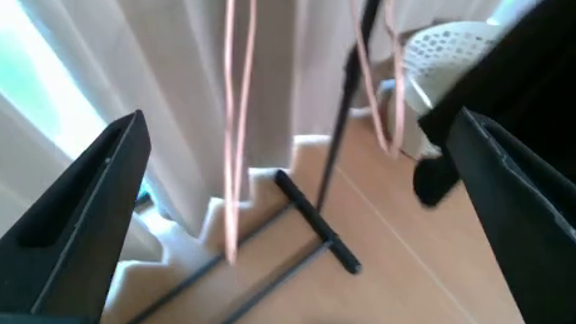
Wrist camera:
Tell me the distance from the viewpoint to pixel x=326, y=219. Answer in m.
About 1.327 meters
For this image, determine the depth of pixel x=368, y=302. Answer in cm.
About 122.6 centimeters
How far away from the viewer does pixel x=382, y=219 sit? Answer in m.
About 1.332 meters
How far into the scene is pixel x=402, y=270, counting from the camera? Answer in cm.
About 126.8 centimeters
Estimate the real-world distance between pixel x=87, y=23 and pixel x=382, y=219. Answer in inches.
About 42.1 inches
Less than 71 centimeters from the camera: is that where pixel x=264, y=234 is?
No
